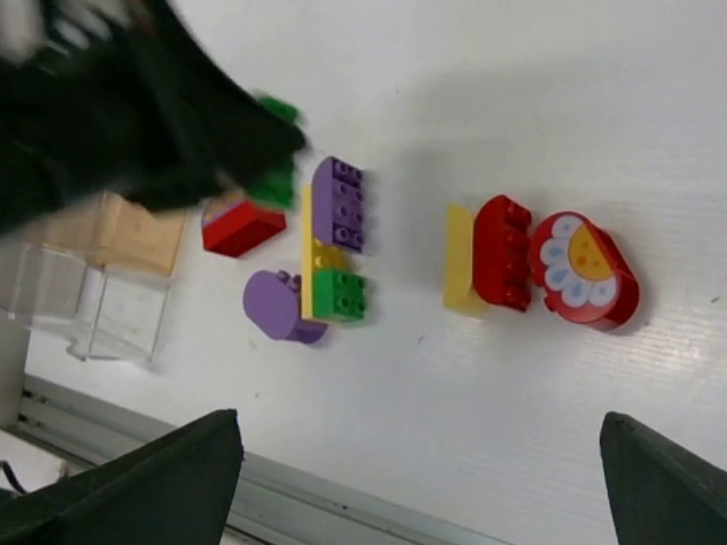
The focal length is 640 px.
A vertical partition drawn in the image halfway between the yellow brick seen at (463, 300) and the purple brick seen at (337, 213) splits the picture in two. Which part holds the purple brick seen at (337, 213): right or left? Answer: Left
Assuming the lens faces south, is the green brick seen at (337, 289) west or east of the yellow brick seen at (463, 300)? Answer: East
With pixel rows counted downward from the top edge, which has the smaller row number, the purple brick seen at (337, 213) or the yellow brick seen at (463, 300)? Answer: The purple brick
